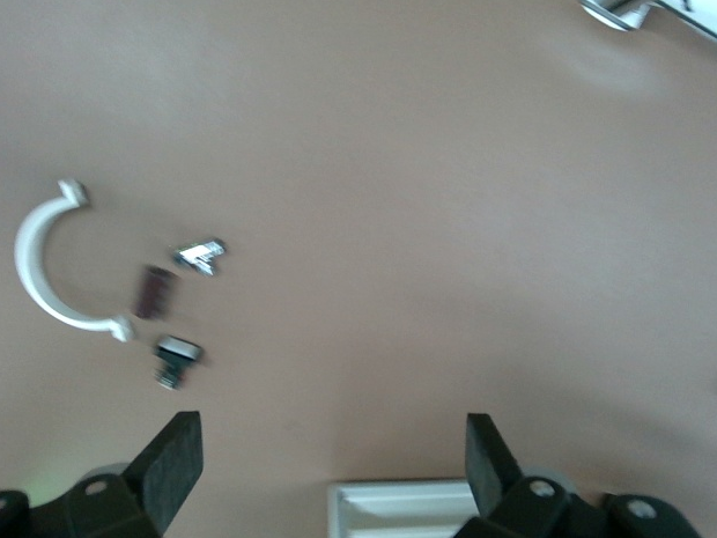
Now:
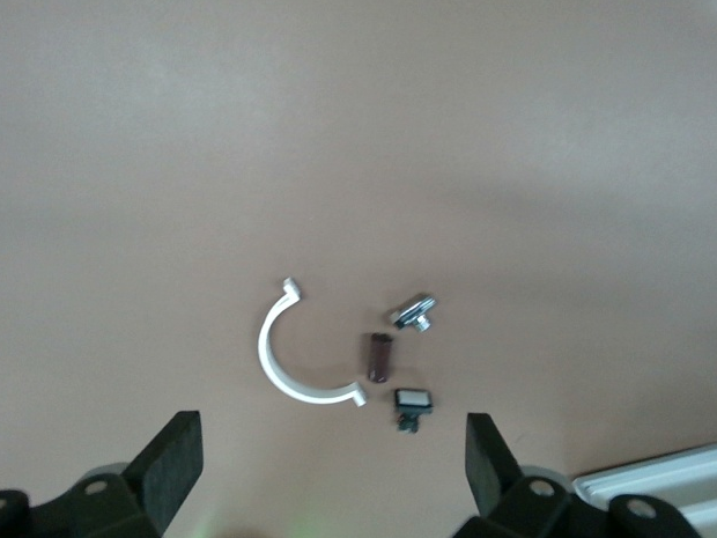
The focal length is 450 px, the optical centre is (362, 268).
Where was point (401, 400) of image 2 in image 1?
[166, 346]
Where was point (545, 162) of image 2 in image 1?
[363, 138]
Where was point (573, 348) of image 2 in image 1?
[358, 340]
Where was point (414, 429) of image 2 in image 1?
[176, 384]
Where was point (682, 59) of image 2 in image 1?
[505, 81]
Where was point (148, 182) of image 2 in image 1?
out of view
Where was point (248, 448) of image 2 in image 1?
out of view
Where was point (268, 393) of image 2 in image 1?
[23, 304]
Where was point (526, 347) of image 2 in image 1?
[311, 326]
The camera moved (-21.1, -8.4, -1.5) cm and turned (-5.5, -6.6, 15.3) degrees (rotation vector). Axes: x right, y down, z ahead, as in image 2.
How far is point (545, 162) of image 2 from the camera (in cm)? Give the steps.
Match in image 1: (363, 138)
Lens distortion: small
With the camera's turn undone = (363, 138) rotated by (5.5, 6.6, -15.3) degrees = (374, 87)
Shift in x = 374 - 545 = -171 px
Pixels from centre = 374 - 362 = 12 px
Depth = (focal length * move right - pixels from centre * move ahead) / shift = (450 * (-21.1) - 12 * (-1.5)) / (-171) = (-9495 - (-18)) / (-171) = -9477 / (-171) = 55.4 cm
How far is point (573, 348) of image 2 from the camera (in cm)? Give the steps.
Match in image 1: (358, 340)
Lens distortion: small
With the camera's turn undone = (358, 340) rotated by (5.5, 6.6, -15.3) degrees = (423, 289)
Shift in x = 423 - 573 = -150 px
Pixels from centre = 423 - 362 = 61 px
Depth = (focal length * move right - pixels from centre * move ahead) / shift = (450 * (-21.1) - 61 * (-1.5)) / (-150) = (-9495 - (-91.5)) / (-150) = -9403.5 / (-150) = 62.7 cm
